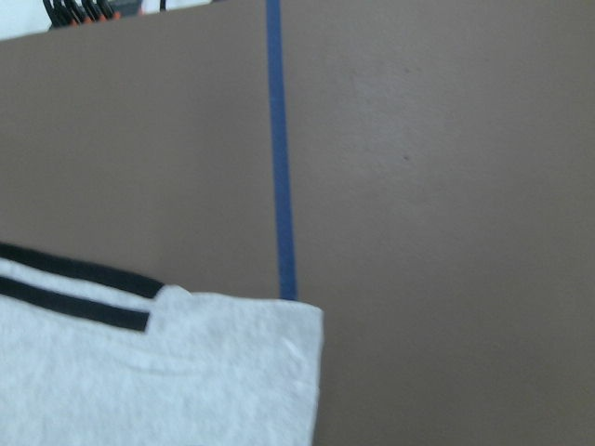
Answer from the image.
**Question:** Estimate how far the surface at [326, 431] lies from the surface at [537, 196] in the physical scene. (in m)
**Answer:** Best guess: 0.172 meters.

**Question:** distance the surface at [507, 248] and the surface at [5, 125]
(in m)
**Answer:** Approximately 0.342 meters.

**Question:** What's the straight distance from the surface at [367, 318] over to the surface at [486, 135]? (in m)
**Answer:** Estimated: 0.129 meters.

